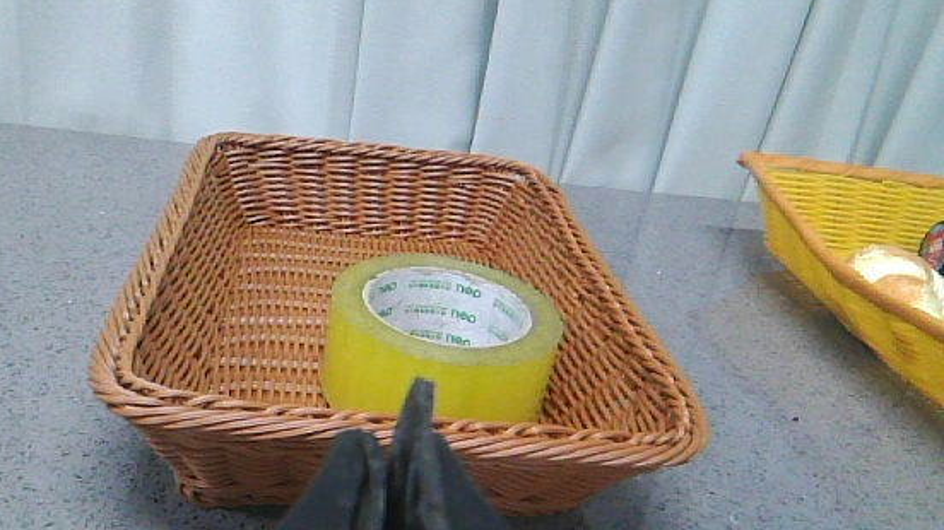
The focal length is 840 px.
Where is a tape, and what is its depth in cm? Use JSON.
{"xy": [443, 320], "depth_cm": 44.8}
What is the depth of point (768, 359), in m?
0.54
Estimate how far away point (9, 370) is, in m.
0.42
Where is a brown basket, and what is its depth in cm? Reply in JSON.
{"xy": [209, 351], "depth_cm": 43.0}
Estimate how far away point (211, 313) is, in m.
0.46
